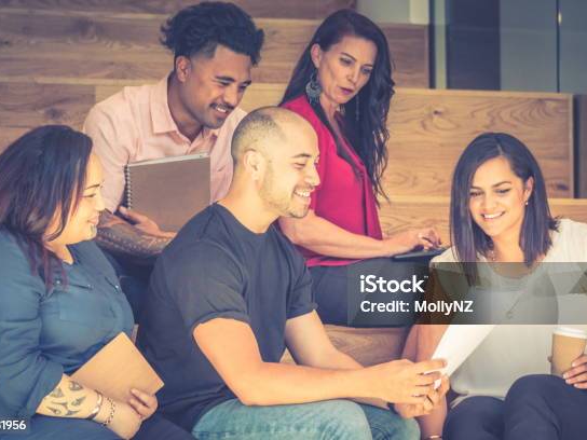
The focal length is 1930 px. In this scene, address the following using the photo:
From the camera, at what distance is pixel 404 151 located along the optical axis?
548 cm

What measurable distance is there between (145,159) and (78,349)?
1.36 m

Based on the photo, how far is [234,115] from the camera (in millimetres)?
4958

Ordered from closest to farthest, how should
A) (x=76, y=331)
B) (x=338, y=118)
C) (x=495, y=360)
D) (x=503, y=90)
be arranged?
(x=76, y=331) < (x=495, y=360) < (x=338, y=118) < (x=503, y=90)

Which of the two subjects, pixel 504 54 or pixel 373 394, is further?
pixel 504 54

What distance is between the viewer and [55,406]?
10.6 ft

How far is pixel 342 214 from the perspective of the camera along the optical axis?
4.62 metres

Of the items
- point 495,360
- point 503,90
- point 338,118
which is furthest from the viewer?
point 503,90

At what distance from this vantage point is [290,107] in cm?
466

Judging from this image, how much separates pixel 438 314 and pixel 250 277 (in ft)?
2.35

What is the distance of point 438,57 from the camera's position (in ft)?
21.5

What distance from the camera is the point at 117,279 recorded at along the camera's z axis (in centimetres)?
368

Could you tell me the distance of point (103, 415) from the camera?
329 centimetres

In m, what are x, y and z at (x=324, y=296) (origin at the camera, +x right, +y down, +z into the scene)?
(0.07, 0.17, 4.42)

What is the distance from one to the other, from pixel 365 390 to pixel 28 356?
0.60 meters

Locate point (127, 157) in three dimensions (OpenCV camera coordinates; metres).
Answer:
(-0.40, -0.15, 4.60)

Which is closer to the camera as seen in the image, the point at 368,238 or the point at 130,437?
the point at 130,437

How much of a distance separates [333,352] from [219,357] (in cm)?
55

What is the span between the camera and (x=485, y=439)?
12.0 feet

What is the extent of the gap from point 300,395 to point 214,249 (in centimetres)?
34

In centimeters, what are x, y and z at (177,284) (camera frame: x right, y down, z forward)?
(-21, 11, 345)

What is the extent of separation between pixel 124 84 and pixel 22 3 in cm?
137

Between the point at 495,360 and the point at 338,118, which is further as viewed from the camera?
the point at 338,118
